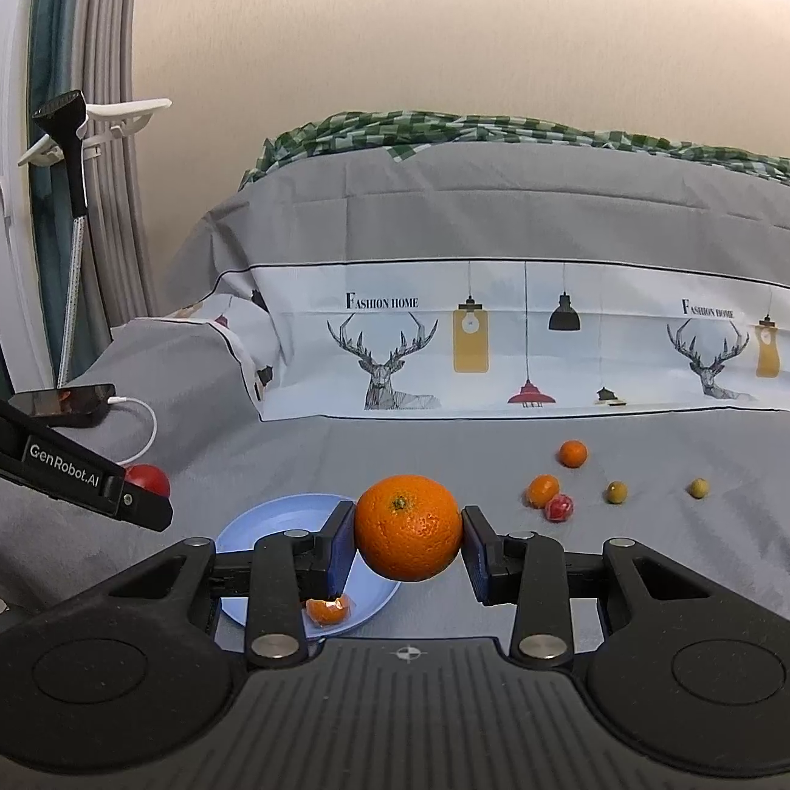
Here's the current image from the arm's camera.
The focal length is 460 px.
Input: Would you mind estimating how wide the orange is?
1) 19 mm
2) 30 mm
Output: 2
